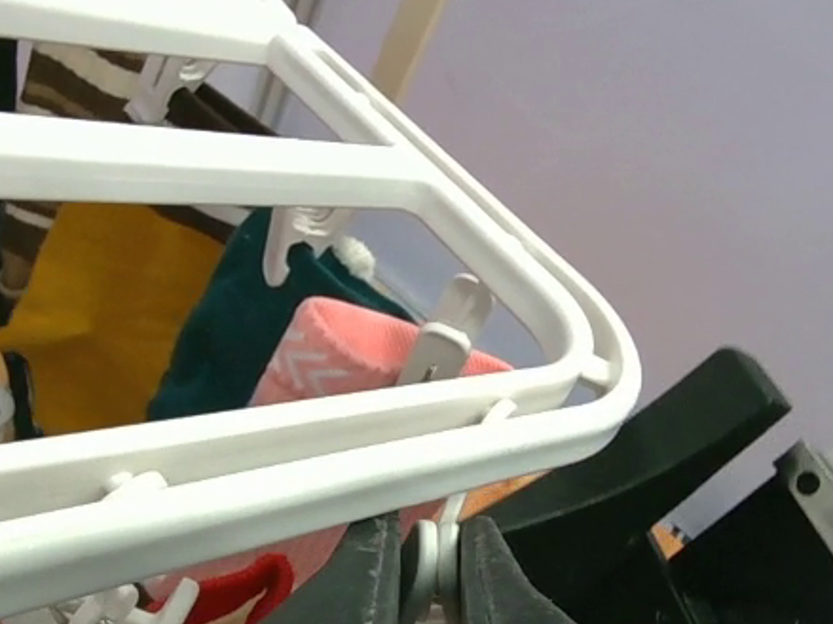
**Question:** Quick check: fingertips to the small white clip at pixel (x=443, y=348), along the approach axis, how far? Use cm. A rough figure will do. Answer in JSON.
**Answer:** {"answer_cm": 5}

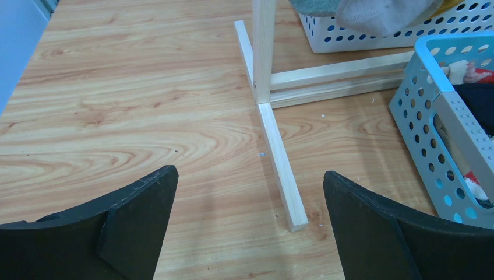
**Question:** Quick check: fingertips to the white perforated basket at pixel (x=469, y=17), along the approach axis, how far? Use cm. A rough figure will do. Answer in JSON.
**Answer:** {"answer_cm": 23}

